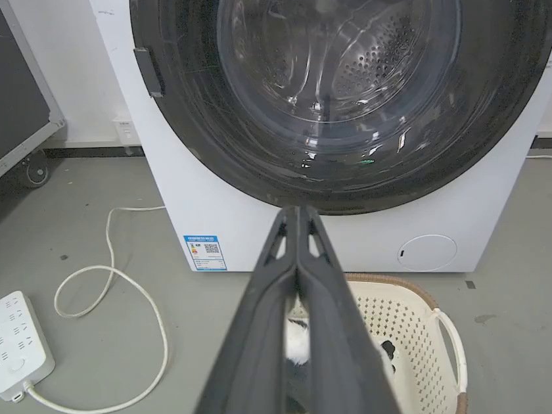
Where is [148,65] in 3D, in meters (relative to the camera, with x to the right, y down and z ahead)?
(-0.157, -0.176, 0.415)

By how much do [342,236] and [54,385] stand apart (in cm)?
59.3

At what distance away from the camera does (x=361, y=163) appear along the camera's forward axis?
18.37 inches

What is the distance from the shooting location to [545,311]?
1.885ft

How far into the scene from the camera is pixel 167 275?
29.78 inches

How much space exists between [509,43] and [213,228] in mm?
532

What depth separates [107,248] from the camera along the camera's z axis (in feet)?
2.808

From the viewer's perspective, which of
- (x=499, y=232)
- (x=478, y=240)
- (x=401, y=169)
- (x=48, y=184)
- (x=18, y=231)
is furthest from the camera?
(x=48, y=184)

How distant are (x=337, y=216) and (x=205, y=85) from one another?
0.302 m

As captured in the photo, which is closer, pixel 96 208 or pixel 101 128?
pixel 96 208

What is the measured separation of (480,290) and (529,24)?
0.516m

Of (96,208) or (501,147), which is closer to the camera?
(501,147)

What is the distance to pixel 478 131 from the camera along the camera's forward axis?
398mm

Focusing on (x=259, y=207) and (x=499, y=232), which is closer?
(x=259, y=207)

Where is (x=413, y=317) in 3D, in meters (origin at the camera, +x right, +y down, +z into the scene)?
(0.223, 0.180, 0.493)

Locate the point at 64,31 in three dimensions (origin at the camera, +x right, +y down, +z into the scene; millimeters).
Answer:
(-632, -526, 1005)

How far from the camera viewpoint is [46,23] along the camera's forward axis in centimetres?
99.7

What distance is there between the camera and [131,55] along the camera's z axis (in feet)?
1.461

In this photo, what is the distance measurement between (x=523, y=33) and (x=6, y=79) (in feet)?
4.130

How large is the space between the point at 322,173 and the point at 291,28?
7.97 inches

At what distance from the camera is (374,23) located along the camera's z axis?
16.59 inches

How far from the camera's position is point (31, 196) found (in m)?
1.103

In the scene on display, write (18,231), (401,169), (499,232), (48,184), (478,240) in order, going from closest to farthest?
1. (401,169)
2. (478,240)
3. (499,232)
4. (18,231)
5. (48,184)
